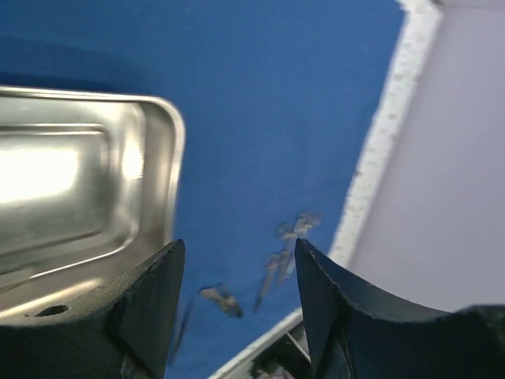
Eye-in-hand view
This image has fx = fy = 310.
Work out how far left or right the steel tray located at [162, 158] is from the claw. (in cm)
Around 6.8 cm left.
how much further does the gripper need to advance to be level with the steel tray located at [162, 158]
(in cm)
10.6 cm from the fingertips.
